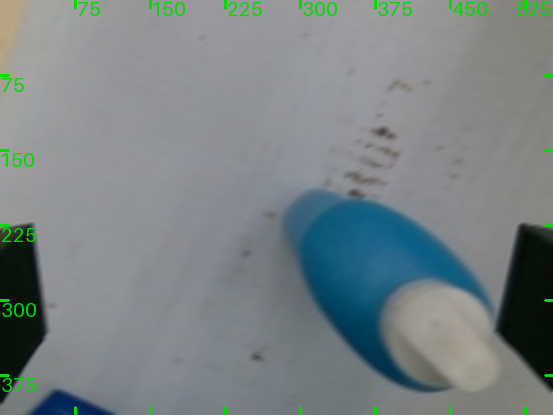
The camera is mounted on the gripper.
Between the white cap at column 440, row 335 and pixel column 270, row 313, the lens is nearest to the white cap at column 440, row 335.
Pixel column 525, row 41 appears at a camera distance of 13.6 in.
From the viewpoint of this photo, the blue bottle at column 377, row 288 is 6.8 in away.
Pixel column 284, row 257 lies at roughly 13.5 in from the camera.
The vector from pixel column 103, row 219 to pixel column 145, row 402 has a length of 5.5 in.
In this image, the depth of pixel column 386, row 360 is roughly 6.8 in.
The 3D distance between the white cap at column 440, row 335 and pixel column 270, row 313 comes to 8.1 in.
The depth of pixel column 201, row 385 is 13.6 in.
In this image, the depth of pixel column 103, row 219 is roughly 13.3 in.
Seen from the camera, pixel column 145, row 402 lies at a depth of 13.6 in.
